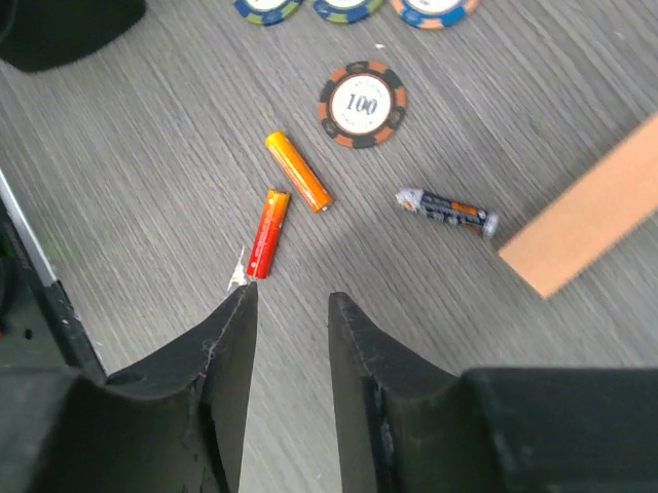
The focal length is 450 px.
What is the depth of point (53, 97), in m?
0.261
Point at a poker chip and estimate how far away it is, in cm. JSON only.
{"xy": [362, 102], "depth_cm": 20.3}
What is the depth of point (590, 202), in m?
0.167
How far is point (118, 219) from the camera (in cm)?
24.6
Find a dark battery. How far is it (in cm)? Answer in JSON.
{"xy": [423, 202], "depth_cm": 18.9}
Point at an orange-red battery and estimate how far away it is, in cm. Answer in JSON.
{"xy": [277, 197], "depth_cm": 20.8}
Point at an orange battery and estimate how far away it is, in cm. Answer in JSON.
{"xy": [280, 146], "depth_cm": 20.8}
